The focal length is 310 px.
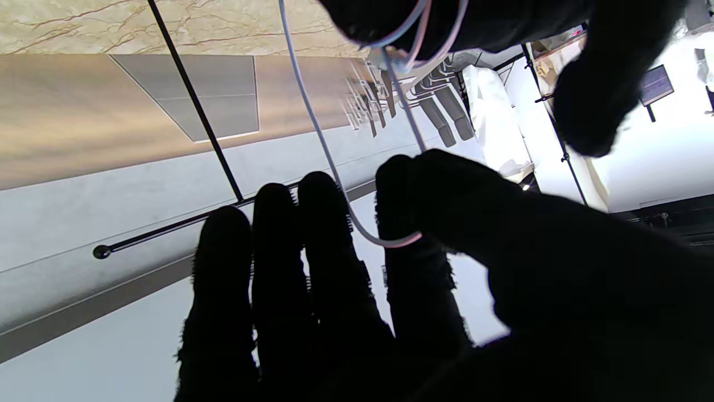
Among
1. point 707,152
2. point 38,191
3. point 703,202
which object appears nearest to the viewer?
point 38,191

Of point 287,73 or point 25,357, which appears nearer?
point 25,357

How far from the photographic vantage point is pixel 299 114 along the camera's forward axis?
651 millimetres

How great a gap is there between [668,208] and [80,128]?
5464 mm

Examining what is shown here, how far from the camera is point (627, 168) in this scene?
12.137ft

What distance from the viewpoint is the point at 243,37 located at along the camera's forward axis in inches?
18.12

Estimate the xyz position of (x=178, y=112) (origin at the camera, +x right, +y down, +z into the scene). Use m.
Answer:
(-0.280, -0.139, 0.476)

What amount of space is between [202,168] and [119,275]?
7.44 inches

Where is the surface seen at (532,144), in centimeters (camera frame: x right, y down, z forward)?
(275.9, -88.1, 476.8)

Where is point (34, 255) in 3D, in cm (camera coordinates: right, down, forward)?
(-36.4, 6.2, 33.7)

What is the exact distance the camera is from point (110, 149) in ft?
1.346

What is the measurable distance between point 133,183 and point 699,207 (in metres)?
5.380

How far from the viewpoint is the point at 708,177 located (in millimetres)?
3357

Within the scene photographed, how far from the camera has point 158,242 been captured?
428 mm

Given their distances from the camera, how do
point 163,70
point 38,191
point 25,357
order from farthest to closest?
point 163,70
point 38,191
point 25,357

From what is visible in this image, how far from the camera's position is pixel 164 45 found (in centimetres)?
40.7

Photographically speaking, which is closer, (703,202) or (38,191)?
(38,191)

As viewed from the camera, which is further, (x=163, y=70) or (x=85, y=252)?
(x=163, y=70)

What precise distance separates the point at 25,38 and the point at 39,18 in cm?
3.7

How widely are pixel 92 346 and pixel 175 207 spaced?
0.193 meters

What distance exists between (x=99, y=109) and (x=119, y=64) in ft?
0.229

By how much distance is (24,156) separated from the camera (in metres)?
0.349

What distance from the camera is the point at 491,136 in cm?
427.5
